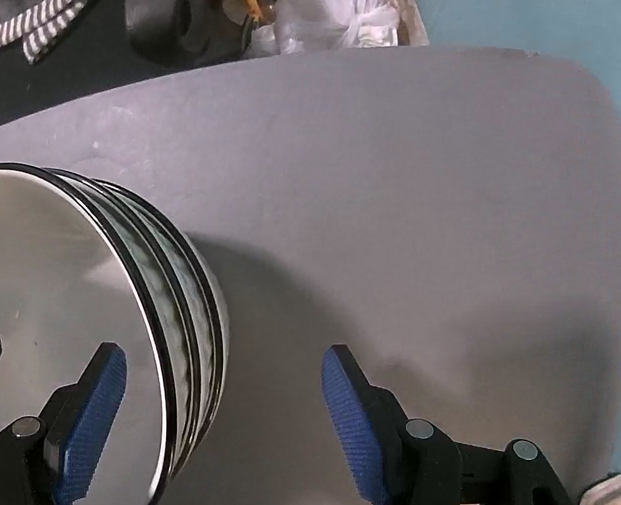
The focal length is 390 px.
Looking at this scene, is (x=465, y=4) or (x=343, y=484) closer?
(x=343, y=484)

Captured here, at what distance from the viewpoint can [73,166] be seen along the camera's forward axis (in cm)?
16.4

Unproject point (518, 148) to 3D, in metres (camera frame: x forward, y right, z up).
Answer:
(0.157, 0.099, 0.047)

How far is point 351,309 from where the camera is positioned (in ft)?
0.52

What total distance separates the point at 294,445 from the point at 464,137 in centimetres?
15.6

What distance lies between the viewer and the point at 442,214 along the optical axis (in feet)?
0.52

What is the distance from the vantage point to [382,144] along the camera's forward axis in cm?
15.9

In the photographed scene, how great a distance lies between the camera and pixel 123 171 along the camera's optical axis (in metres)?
0.16

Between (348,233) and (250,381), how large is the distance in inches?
2.99

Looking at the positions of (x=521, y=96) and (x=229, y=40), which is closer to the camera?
(x=521, y=96)

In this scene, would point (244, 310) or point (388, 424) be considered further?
point (244, 310)

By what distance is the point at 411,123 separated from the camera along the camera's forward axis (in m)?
0.16

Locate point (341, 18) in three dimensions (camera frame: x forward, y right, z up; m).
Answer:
(0.476, 0.059, 0.326)

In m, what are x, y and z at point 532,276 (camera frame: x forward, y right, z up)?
(0.157, 0.104, -0.010)

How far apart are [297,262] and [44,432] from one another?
0.12 metres

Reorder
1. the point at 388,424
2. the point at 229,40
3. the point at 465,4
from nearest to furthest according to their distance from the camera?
the point at 388,424 < the point at 465,4 < the point at 229,40

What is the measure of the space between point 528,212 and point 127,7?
0.29 metres

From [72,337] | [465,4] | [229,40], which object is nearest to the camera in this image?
[72,337]

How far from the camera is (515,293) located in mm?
157

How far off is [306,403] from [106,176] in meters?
0.14

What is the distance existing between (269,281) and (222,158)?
57mm

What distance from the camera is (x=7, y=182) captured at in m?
0.08

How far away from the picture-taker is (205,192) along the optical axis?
0.16 meters
